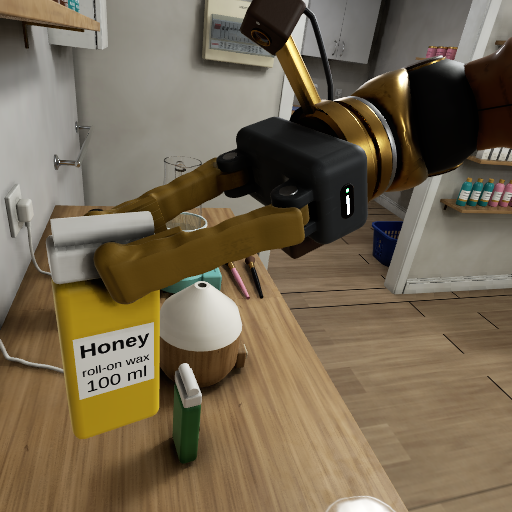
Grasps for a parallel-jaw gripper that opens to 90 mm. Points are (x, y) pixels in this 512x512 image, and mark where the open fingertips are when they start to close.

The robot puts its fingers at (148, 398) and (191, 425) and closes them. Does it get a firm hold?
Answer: No

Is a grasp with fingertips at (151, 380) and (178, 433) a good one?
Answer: No

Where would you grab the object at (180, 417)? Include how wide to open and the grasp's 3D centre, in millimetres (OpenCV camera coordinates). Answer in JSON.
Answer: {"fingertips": [[160, 404], [210, 389]], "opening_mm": 65, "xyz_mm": [-86, 174, 489]}

